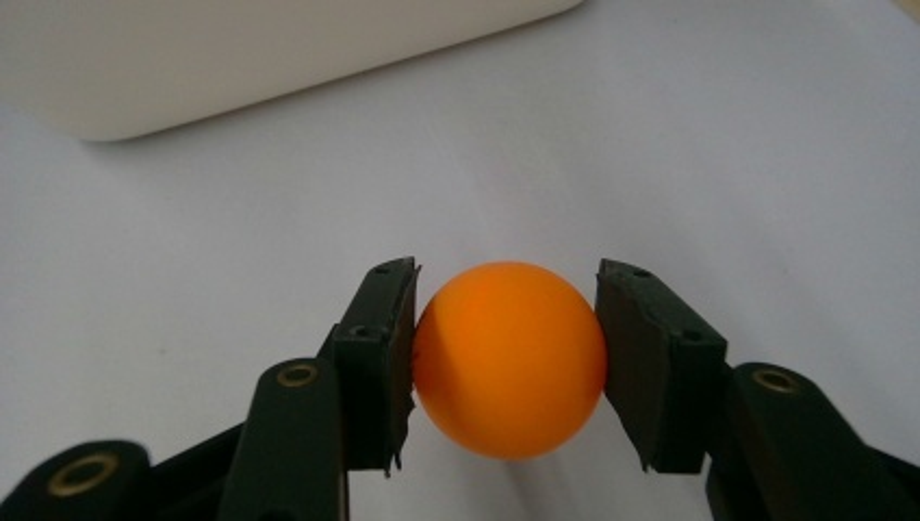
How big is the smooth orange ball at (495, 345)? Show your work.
Actual span ≈ 3.6 cm
Edge pixels: (440, 290), (578, 429)
Apparent span = sqrt((578 - 440)^2 + (429 - 290)^2) = 196 px
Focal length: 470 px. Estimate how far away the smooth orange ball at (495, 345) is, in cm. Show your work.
Depth = focal length * actual span / apparent span = 470 * 3.6 / 196 = 8.6 cm
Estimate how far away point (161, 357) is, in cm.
14.9
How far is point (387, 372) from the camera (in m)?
0.07
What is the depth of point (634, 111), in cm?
19.1
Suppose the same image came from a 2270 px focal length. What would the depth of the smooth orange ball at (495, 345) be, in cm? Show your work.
Depth = focal length * actual span / apparent span = 2270 * 3.6 / 196 = 41.7 cm
